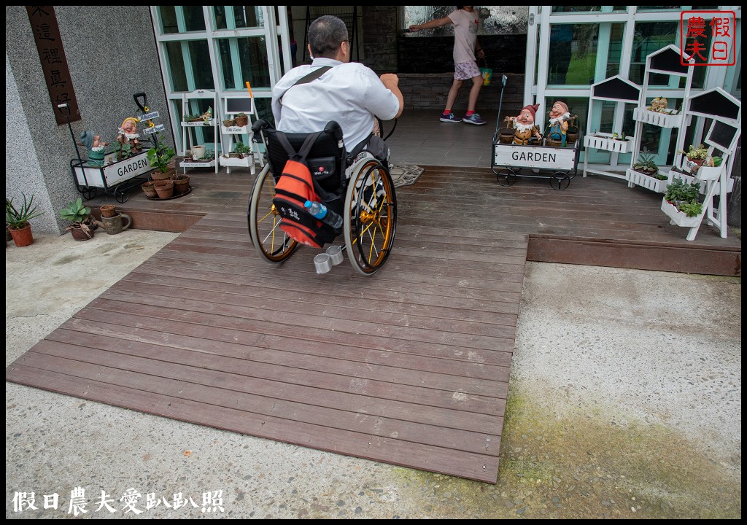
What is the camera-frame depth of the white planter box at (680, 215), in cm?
315.6
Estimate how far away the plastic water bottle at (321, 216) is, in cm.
263.1
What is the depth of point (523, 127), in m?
3.977
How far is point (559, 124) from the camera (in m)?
3.918
